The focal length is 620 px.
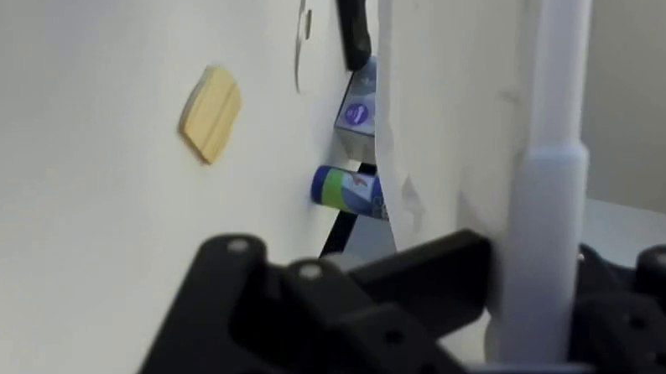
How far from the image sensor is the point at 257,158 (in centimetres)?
59.8

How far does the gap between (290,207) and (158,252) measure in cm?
24.5

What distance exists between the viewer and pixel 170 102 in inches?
17.47

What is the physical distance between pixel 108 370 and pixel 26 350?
9.0 centimetres

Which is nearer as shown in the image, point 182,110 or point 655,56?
point 182,110

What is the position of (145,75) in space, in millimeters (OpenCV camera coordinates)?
(-123, -74, 408)

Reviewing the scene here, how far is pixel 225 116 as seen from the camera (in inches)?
20.16

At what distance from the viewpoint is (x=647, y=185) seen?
9.867ft

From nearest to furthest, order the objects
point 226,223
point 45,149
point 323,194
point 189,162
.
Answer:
1. point 45,149
2. point 189,162
3. point 226,223
4. point 323,194

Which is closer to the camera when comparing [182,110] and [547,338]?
[547,338]

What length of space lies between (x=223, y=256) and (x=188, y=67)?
1.153 ft

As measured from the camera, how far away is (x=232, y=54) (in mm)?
509

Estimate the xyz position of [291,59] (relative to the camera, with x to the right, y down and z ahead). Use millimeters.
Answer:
(-42, -130, 620)

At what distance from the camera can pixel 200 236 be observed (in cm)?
53.1

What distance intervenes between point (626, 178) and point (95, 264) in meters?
3.067

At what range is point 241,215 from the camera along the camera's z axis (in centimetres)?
59.4

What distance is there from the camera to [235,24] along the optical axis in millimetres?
500
